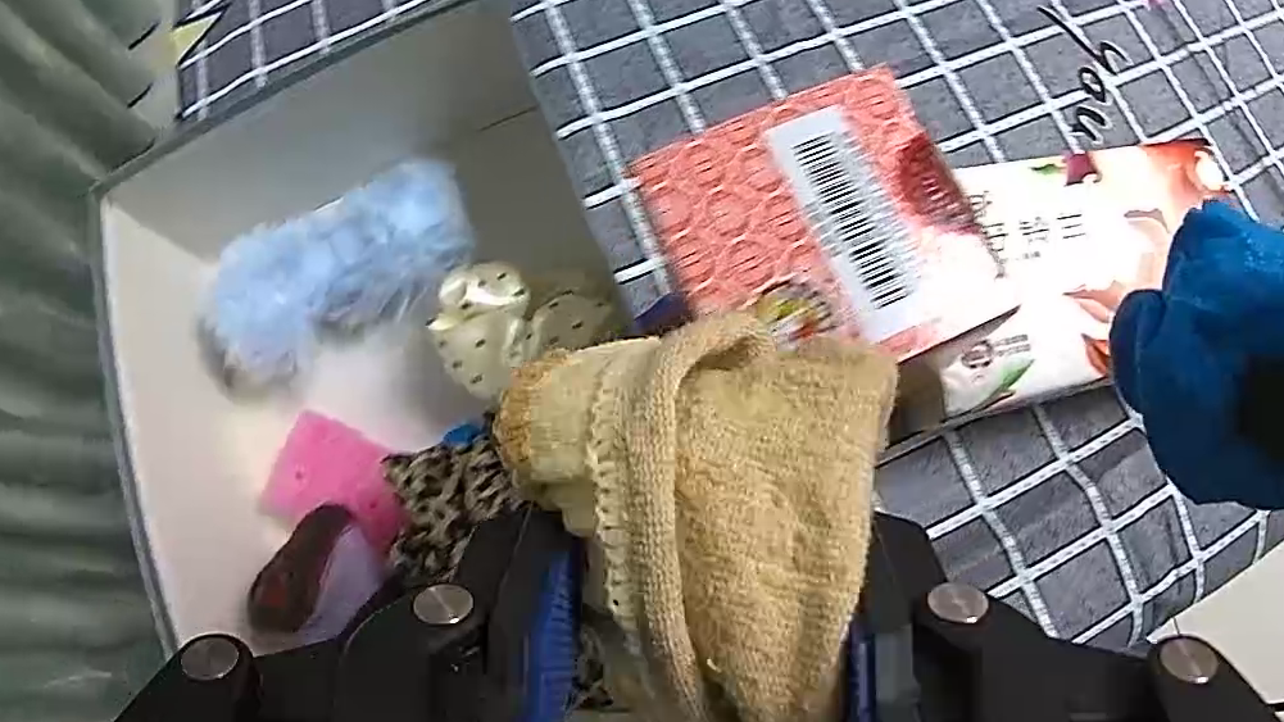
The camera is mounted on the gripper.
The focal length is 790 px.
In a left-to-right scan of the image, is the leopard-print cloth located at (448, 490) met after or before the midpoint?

Before.

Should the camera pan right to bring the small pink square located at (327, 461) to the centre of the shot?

No.

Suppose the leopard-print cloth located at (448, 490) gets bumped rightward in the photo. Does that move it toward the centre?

Yes.

